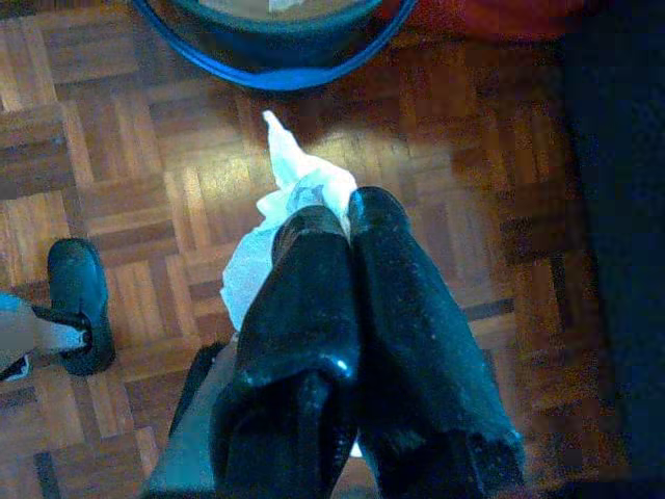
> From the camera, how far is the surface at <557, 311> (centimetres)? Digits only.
70.5
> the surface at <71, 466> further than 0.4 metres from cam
Yes
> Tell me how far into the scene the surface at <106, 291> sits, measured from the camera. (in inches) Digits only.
24.8
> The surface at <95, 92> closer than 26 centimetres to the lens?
No
